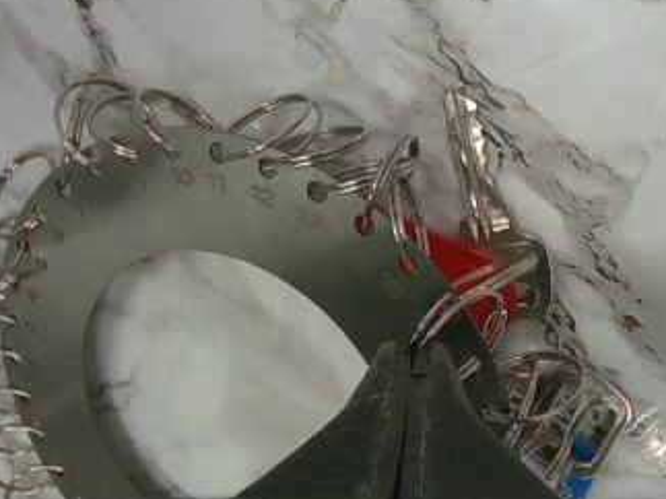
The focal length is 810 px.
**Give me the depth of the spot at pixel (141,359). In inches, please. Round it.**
9 in.

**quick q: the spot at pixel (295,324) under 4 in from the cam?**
No.

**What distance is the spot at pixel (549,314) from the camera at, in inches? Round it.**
7 in.

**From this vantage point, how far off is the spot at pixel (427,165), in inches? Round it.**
7 in.

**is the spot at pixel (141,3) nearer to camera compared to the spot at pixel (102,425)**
Yes.

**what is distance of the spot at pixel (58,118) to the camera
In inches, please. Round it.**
8 in.

